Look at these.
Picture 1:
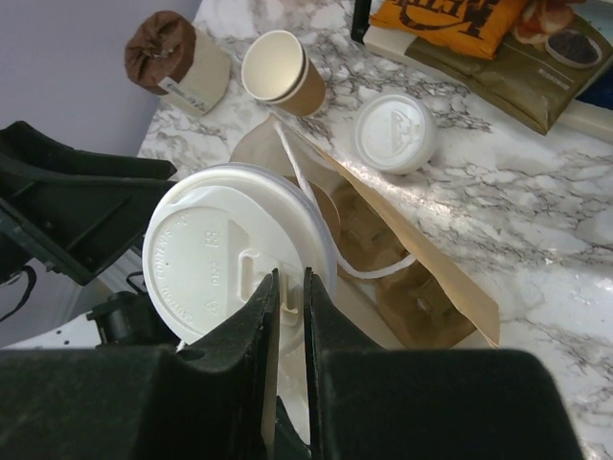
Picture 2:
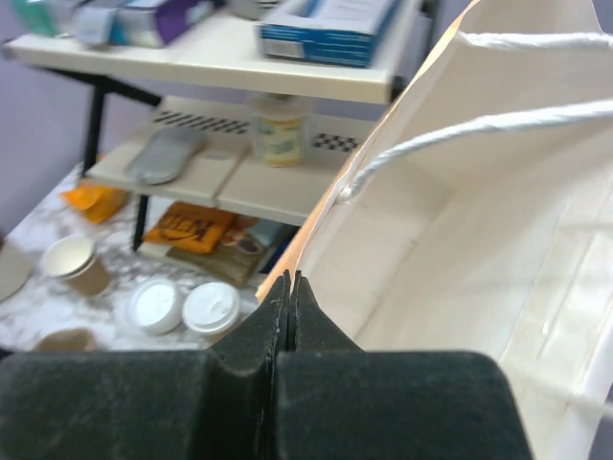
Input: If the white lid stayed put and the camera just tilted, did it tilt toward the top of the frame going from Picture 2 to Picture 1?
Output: No
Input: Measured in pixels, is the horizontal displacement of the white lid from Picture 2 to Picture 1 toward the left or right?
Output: Right
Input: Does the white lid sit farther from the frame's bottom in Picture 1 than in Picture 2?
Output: Yes
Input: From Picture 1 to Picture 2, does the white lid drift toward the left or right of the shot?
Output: Left
